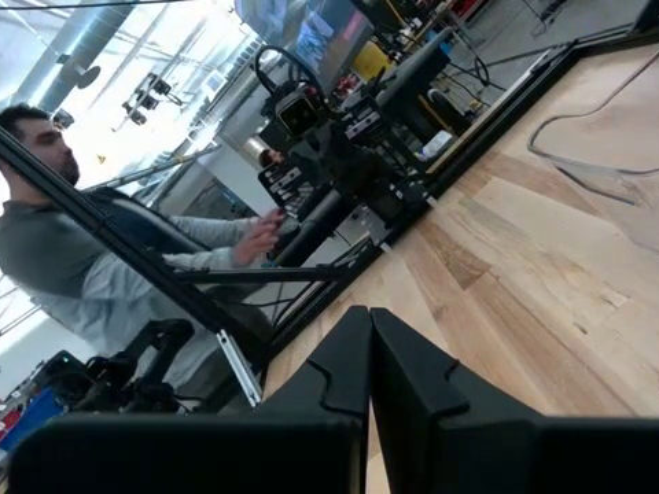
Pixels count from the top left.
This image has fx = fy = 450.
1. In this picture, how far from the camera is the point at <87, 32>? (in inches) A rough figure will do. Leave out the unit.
136
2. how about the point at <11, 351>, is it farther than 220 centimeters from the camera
Yep.
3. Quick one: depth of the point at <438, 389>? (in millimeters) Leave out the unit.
66
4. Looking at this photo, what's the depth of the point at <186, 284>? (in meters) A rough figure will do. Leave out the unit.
0.78
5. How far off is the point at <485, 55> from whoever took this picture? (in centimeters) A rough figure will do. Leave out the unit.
489
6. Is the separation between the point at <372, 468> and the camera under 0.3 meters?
Nope.
